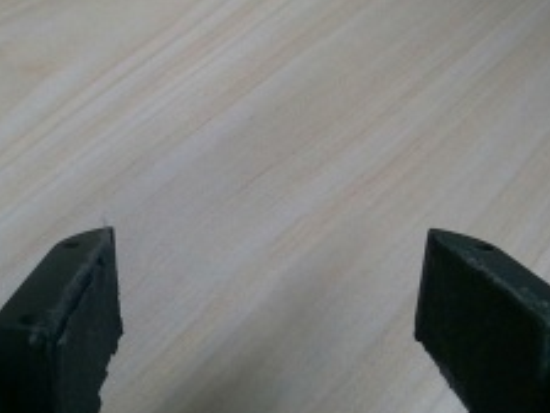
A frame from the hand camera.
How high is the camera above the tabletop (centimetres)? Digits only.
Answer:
14.1
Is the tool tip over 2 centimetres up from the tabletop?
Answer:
yep
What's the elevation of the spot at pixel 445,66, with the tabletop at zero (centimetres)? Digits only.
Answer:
0.0
